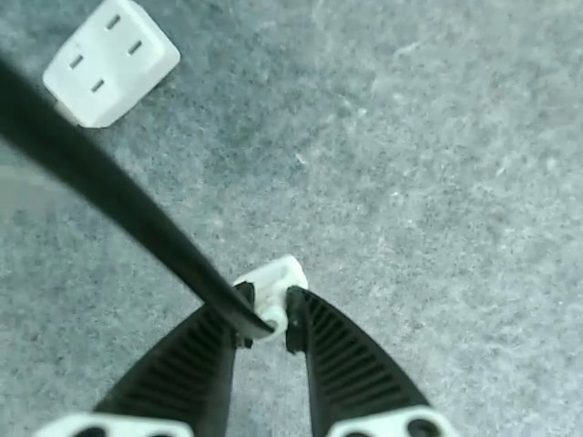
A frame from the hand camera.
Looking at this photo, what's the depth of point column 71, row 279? about 0.193 m
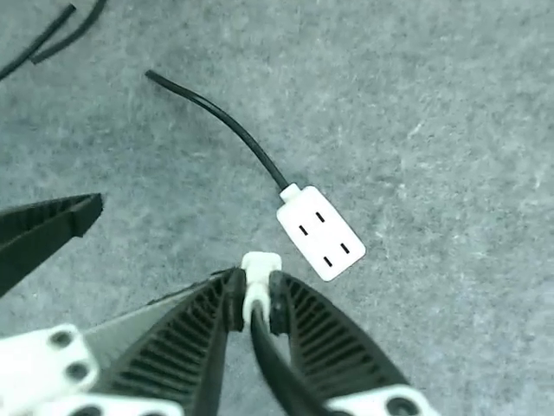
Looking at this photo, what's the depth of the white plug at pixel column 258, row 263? about 0.140 m
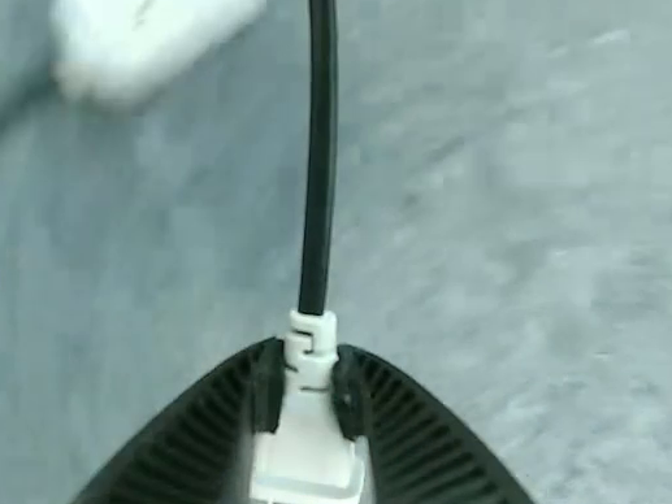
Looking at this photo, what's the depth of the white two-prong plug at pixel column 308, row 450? about 0.128 m
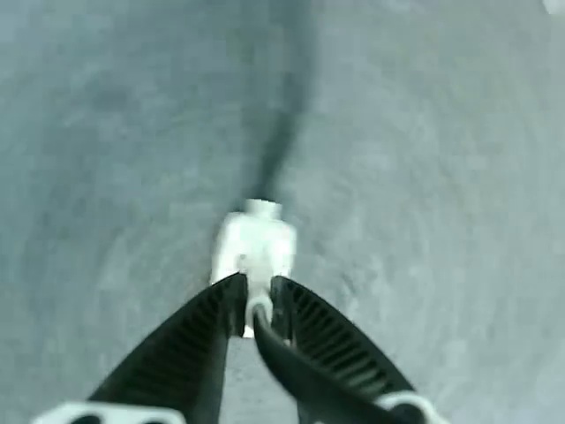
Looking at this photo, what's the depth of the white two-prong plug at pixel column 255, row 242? about 0.163 m
